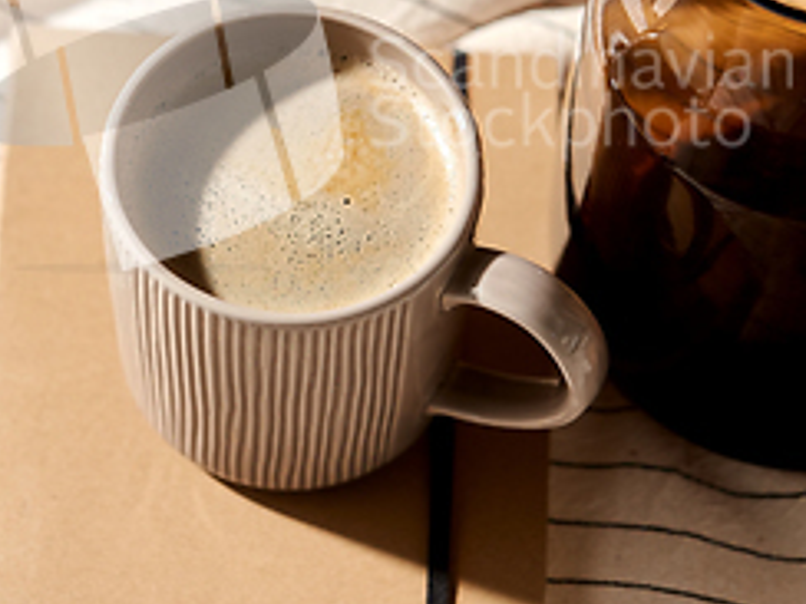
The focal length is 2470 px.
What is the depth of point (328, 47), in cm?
59.1
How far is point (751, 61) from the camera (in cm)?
54.7
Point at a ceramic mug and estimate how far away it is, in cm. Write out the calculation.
Position in the image: (331, 351)
Endpoints: (113, 120), (563, 424)
Span in pixels = √((563 − 113)² + (424 − 120)²) = 543 px
True span ≈ 12.4 cm
Depth = focal length × true span / span in pixels = 2470 × 12.4 / 543 = 56.4 cm
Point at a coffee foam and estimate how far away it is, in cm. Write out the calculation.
Position in the image: (338, 212)
Endpoints: (196, 285), (450, 123)
Span in pixels = √((450 − 196)² + (285 − 123)²) = 301 px
True span ≈ 6.9 cm
Depth = focal length × true span / span in pixels = 2470 × 6.9 / 301 = 56.6 cm
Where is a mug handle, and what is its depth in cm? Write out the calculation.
Position in the image: (543, 328)
Endpoints: (500, 252), (543, 424)
Span in pixels = √((543 − 500)² + (424 − 252)²) = 177 px
True span ≈ 4.0 cm
Depth = focal length × true span / span in pixels = 2470 × 4.0 / 177 = 55.8 cm
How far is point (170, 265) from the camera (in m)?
0.553
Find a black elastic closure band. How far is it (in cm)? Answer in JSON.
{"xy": [440, 552], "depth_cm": 60.0}
